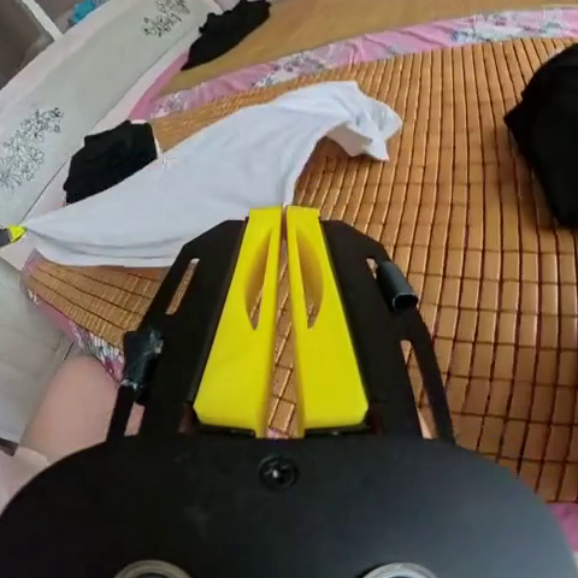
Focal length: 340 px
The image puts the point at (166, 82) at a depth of 136.3 centimetres.
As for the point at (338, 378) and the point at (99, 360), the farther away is the point at (99, 360).
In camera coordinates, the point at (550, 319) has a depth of 31.4 centimetres.
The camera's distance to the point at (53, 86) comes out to 103.5 centimetres.
